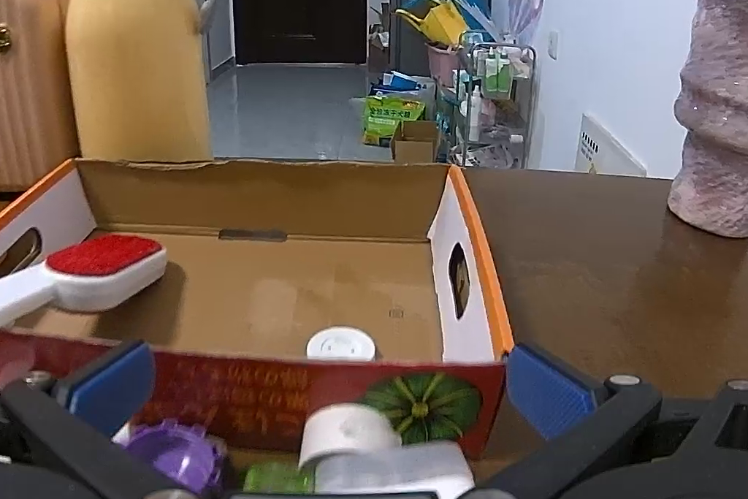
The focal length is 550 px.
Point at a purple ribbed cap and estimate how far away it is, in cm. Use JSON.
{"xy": [178, 457], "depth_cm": 22.8}
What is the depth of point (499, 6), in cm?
244.8
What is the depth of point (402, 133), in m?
2.188
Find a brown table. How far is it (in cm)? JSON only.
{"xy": [660, 311], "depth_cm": 35.0}
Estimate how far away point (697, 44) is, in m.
0.420
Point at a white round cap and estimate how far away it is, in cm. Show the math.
Pixel: (342, 344)
Edges: (307, 344), (375, 344)
Size in pixels = 375 - 307 = 68 px
Actual size ≈ 4.0 cm
Distance from the camera = focal length * actual size / size in pixels = 550 * 4.0 / 68 = 32.4 cm
